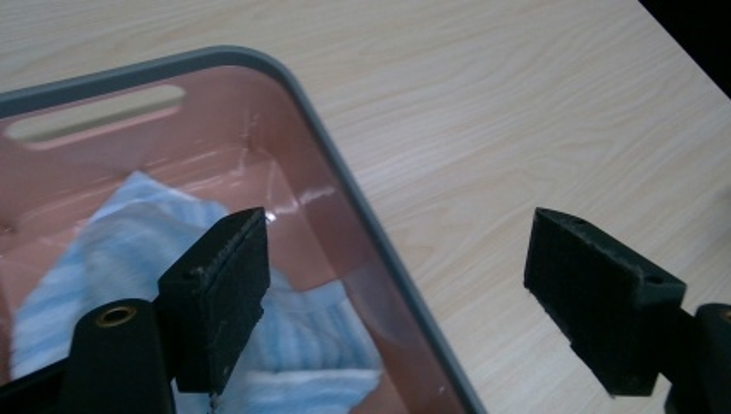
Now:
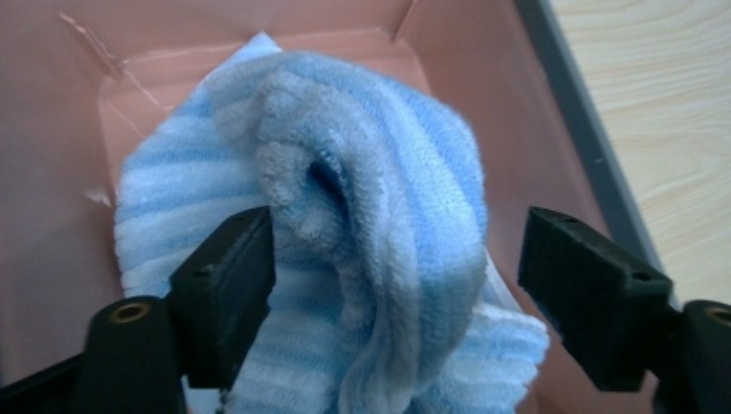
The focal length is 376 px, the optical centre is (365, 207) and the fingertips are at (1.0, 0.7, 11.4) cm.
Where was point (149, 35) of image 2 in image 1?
[36, 196]
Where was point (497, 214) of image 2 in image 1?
[353, 278]
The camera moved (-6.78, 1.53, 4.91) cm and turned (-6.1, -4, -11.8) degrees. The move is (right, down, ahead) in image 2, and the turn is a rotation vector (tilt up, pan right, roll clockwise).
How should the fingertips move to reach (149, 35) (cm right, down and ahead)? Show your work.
Same point in image 1: (36, 196)
Lens distortion: small
With the camera's turn undone = (36, 196) rotated by (6.1, 4, 11.8) degrees = (87, 95)
Parallax in x = 87 − 149 = -62 px
Pixels from centre = 87 − 365 = -278 px
Depth = (focal length × move right − pixels from centre × move ahead) ÷ parallax = (376 × (-6.78) − (-278) × 4.91) ÷ (-62) = (-2549.28 − (-1364.98)) ÷ (-62) = -1184.3 ÷ (-62) = 19.1 cm
Right of the camera ≈ -11.1 cm
Down from the camera ≈ -8.9 cm
Offset = (right, down, depth) − fingertips = (-11.1, -8.9, 19.1) − (1.0, 0.7, 11.4) = (-12.1, -9.6, 7.7) cm
Between the fingers? no
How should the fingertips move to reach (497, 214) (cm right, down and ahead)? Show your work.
Same point in image 1: (353, 278)
Lens distortion: small
With the camera's turn undone = (353, 278) rotated by (6.1, 4, 11.8) degrees = (369, 236)
Parallax in x = 369 − 497 = -128 px
Pixels from centre = 369 − 365 = 4 px
Depth = (focal length × move right − pixels from centre × move ahead) ÷ parallax = (376 × (-6.78) − 4 × 4.91) ÷ (-128) = (-2549.28 − 19.64) ÷ (-128) = -2568.92 ÷ (-128) = 20.1 cm
Right of the camera = (x − centre x) × depth ÷ focal length = (497 − 365) × 20.1 ÷ 376 = 7.1 cm
Down from the camera = (y − centre y) × depth ÷ focal length = (214 − 207) × 20.1 ÷ 376 = 0.4 cm
Offset = (right, down, depth) − fingertips = (7.1, 0.4, 20.1) − (1.0, 0.7, 11.4) = (6.1, -0.3, 8.7) cm
Between the fingers? no
